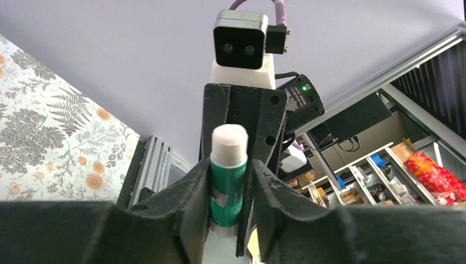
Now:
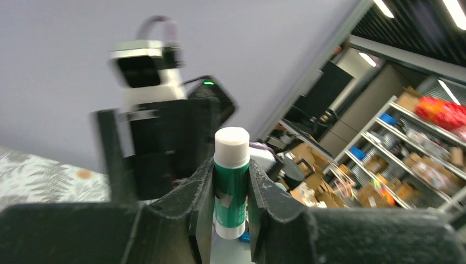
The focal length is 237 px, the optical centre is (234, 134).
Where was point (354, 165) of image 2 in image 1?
[331, 192]
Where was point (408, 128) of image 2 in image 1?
[393, 175]
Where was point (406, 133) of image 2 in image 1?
[390, 180]
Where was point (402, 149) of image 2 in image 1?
[380, 193]
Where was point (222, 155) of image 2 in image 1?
moved
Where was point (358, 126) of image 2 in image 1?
[348, 158]
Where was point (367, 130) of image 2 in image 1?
[356, 164]
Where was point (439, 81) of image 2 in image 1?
[434, 142]
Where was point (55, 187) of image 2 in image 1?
[74, 117]
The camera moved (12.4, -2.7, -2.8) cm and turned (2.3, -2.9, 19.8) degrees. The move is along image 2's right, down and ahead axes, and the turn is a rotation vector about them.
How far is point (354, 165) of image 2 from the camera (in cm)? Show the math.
Match in image 1: (331, 192)
Lens distortion: small
With the camera's turn undone = (331, 192) rotated by (-2.3, 2.9, -19.8) degrees = (362, 164)
Shift in x = 362 - 354 = 8 px, too small to triangulate
Depth by eye ≈ 402.4 cm
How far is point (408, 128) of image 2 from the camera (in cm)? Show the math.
Match in image 1: (393, 175)
Lens distortion: small
With the camera's turn undone = (393, 175) rotated by (-2.3, 2.9, -19.8) degrees = (418, 125)
Shift in x = 418 - 408 = 10 px
Pixels from centre = 418 - 234 = 184 px
Depth = (focal length × move right - pixels from centre × move ahead) / shift = (237 × 12.4 - 184 × (-2.8)) / 10 = (2938.8 - (-515.2)) / 10 = 3454 / 10 = 345.4 cm
